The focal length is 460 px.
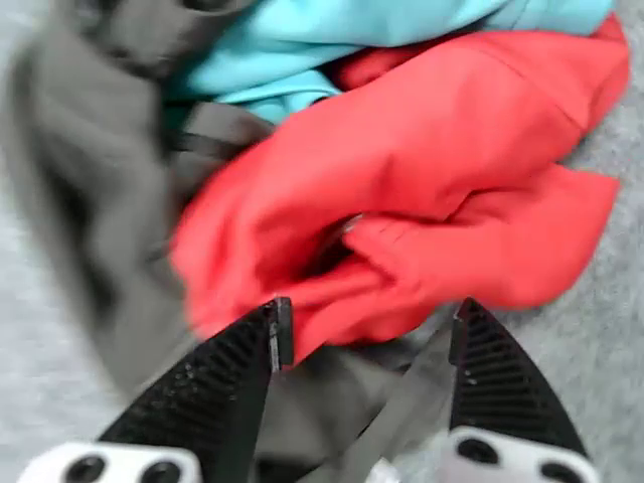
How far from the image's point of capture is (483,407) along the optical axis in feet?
0.287

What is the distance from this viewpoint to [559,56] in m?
0.142

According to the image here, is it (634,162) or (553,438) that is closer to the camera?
(553,438)

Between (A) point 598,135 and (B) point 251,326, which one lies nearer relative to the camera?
(B) point 251,326

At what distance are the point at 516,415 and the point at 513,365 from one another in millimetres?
16

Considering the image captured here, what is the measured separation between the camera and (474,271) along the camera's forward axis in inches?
5.93

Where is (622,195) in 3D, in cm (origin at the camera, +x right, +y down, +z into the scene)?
(12.1, -1.5, 17.7)

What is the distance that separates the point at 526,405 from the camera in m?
0.088

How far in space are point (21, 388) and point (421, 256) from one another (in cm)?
18.4

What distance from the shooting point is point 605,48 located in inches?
5.81

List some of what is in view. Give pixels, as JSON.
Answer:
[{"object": "red shirt", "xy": [433, 171]}]

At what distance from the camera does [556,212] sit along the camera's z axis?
158 mm

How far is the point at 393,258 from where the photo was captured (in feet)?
0.485

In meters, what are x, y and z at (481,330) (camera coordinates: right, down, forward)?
(0.042, 0.023, 0.113)

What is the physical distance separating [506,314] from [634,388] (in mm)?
60

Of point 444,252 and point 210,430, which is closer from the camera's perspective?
point 210,430

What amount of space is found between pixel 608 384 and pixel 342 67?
163 mm

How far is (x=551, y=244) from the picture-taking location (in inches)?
6.21
